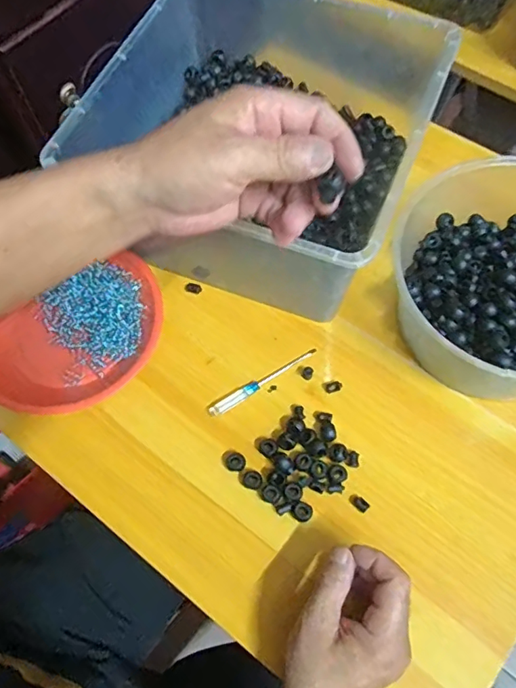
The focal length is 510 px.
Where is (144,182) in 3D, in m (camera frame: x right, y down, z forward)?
(-0.066, -0.093, 0.308)

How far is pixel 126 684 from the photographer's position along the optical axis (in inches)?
17.99

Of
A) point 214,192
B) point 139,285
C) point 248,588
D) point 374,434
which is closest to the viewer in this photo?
point 214,192

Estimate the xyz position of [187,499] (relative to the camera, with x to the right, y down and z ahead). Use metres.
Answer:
(-0.068, 0.151, 0.486)

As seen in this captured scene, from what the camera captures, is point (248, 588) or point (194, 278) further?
point (194, 278)

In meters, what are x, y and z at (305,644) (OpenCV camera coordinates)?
(0.034, 0.215, 0.352)

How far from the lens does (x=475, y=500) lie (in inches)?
18.11

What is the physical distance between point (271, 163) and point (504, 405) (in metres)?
0.343

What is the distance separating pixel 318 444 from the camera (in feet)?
1.536

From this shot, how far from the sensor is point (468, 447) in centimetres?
48.3

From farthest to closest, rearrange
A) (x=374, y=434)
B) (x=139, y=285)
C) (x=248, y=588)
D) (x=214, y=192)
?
(x=139, y=285)
(x=374, y=434)
(x=248, y=588)
(x=214, y=192)

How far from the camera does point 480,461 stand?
0.476 metres

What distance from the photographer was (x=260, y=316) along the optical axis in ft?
1.830

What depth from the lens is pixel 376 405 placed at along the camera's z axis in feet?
1.654

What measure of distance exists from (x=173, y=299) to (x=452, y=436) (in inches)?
12.62

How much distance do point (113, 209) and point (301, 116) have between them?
0.125m

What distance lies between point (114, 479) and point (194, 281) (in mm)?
227

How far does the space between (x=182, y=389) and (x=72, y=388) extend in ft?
0.365

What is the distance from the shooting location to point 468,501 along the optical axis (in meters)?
0.460

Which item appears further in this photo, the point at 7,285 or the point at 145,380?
the point at 145,380

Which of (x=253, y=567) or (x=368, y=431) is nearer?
(x=253, y=567)

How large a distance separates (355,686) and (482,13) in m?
0.840

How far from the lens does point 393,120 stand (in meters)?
0.608
